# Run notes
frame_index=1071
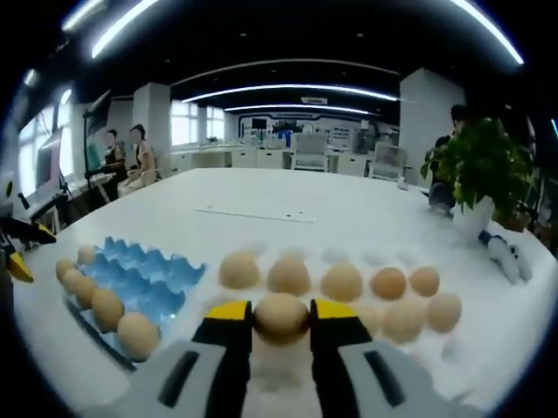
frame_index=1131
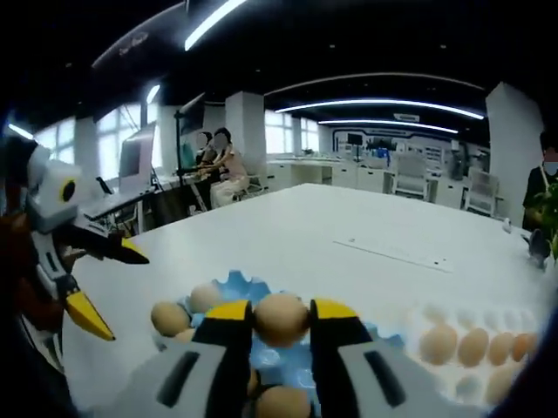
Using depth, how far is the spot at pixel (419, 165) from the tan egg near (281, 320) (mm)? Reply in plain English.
The distance is about 2430 mm.

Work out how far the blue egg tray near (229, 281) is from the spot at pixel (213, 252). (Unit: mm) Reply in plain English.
Roughly 135 mm in a straight line.

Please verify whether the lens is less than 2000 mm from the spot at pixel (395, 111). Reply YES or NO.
NO

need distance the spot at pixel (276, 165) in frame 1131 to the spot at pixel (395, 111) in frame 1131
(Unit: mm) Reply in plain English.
Roughly 4629 mm.

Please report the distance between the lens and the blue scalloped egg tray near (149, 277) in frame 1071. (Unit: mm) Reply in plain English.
That's 161 mm.

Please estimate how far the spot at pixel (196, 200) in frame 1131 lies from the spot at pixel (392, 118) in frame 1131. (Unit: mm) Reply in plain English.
Just about 6155 mm.

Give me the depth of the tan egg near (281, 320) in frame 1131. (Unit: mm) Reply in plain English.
Maybe 96 mm.

